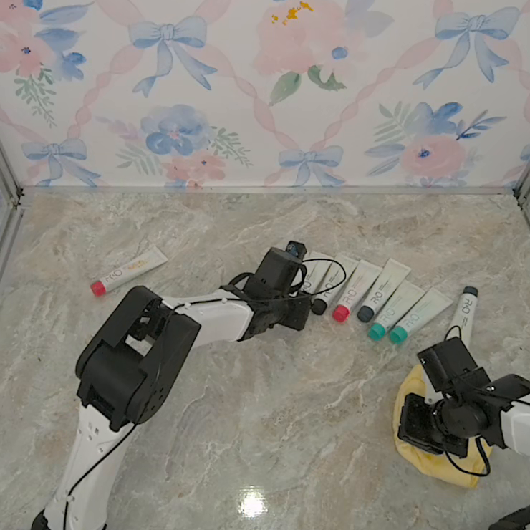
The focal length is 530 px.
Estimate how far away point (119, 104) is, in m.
1.094
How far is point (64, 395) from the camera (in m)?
0.927
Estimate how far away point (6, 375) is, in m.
0.951
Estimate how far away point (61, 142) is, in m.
1.166
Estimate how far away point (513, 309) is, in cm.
103.8
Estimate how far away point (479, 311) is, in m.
1.015
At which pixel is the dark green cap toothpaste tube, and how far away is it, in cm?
(394, 271), 109.0 cm
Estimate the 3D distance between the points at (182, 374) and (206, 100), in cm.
67.7
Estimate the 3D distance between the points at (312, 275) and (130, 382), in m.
0.577
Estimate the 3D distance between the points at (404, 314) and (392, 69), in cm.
47.3
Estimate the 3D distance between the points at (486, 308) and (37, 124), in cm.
97.9
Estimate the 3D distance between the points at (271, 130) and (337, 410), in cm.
58.6
